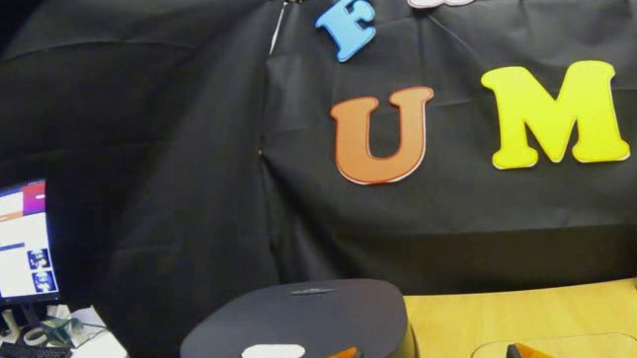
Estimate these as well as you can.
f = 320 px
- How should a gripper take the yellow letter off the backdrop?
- Grip it gently by an edge and peel it away slowly so that neither the letter nor the sheet tears.
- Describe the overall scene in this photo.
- A black sheet hangs as a backdrop, with large colourful letters attached to it. In front of it, a dark rounded object stands at the bottom of the view beside a light wooden surface. A lit screen and some clutter are visible at the far left.
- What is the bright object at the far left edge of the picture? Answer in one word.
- Monitor
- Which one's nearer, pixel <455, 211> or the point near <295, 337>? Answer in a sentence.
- Between pixel <455, 211> and the point near <295, 337>, the one closer to the camera is the point near <295, 337>.
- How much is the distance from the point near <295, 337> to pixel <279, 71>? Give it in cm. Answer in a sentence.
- The vector from the point near <295, 337> to pixel <279, 71> has a length of 106.9 cm.
